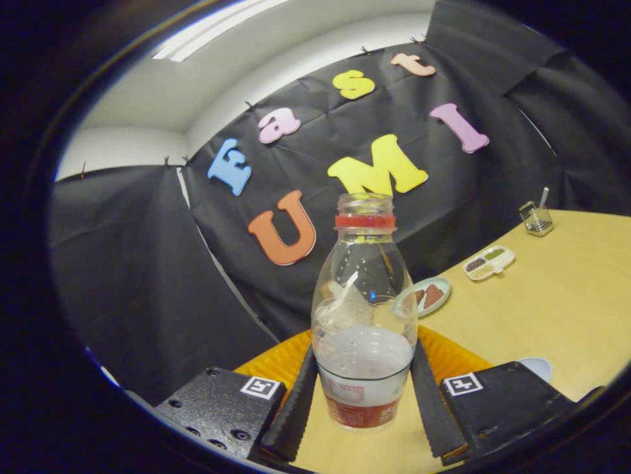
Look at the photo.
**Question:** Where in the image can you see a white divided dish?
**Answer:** (x=490, y=262)

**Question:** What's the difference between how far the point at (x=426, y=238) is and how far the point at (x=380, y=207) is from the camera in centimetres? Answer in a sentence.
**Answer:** It's 65.2 cm deeper.

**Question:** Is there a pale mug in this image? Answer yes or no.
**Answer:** No.

